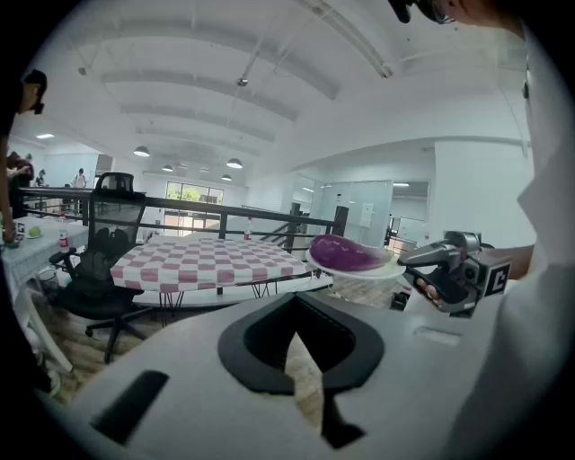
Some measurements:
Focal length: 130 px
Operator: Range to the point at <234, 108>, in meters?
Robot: It's 2.922 m away.
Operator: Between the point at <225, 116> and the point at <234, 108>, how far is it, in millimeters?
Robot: ~542 mm
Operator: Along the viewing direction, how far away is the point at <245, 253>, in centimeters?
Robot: The point at <245, 253> sits about 92.3 cm away.
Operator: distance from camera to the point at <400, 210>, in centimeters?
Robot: Its depth is about 505.9 cm.
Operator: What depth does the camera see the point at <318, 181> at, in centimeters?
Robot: Looks like 517.8 cm.
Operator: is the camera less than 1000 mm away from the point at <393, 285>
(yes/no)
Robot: No.
